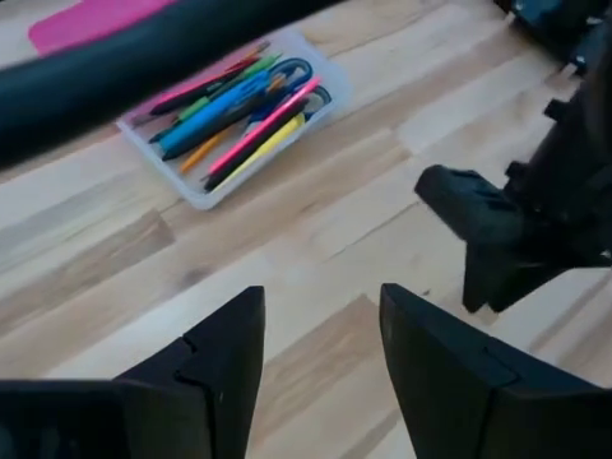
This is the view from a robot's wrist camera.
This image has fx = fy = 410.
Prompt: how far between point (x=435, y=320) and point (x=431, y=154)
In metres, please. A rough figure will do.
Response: 0.40 m

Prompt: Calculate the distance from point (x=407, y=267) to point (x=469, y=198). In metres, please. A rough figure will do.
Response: 0.18 m

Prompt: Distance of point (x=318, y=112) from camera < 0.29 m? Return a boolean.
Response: false

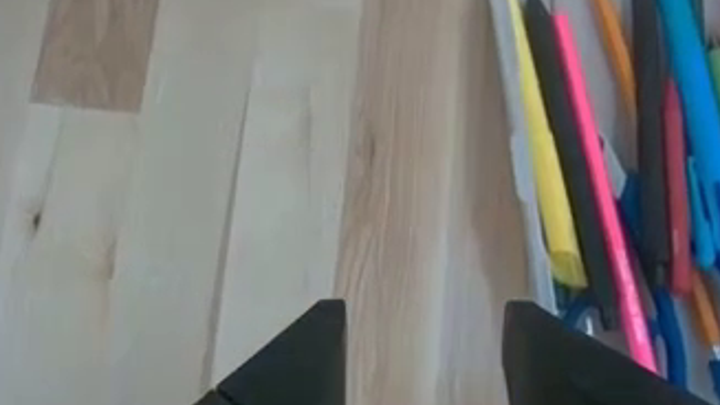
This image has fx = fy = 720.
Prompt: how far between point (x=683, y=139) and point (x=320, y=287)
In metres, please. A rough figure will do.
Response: 0.16 m

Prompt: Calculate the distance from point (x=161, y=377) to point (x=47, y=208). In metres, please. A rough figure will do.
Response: 0.08 m

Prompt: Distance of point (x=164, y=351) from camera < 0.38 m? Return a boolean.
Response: true

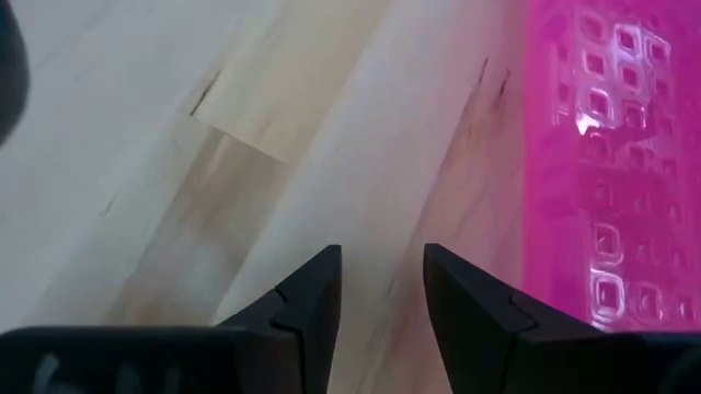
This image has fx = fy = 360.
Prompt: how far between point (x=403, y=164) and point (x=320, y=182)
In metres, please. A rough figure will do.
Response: 0.03 m

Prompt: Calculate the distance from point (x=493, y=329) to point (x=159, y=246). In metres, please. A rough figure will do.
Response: 0.09 m

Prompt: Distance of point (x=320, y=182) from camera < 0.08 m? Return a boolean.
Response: false

